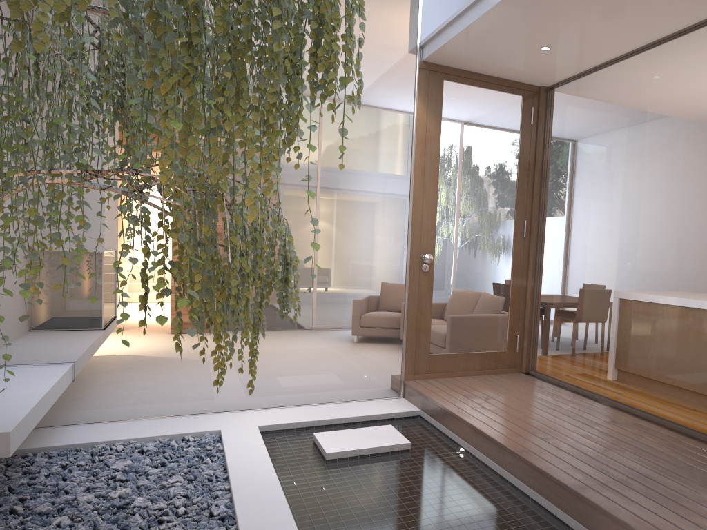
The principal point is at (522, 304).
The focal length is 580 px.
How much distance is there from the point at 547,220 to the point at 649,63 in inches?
59.3

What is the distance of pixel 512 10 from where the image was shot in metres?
3.42

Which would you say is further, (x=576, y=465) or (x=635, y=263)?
(x=635, y=263)

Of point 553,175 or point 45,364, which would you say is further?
point 553,175

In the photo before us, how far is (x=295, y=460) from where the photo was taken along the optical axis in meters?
3.29

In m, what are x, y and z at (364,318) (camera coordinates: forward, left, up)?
(4.39, 1.15, -0.11)

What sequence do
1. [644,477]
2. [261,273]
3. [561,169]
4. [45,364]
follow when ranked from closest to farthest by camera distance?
[261,273] < [644,477] < [45,364] < [561,169]

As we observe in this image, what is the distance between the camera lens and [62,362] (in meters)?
3.51

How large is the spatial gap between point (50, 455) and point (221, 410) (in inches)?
38.3

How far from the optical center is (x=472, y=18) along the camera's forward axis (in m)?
3.62

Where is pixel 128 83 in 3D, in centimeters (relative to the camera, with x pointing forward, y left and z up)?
(217, 147, 83)

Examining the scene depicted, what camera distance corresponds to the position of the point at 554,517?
2.71m

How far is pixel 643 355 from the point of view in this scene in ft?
12.7

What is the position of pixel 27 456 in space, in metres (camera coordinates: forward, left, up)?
(3.12, 2.62, -0.82)

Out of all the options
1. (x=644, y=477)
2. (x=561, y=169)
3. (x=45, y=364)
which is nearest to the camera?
(x=644, y=477)

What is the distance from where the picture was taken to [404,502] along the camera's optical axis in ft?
9.21

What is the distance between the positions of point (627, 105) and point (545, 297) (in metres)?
1.68

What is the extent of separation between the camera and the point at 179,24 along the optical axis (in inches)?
47.5

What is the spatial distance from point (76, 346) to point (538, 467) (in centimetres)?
293

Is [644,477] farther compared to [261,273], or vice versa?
[644,477]

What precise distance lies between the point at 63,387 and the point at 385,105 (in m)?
2.69

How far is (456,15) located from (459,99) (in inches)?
32.9

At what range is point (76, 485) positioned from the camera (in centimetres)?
278
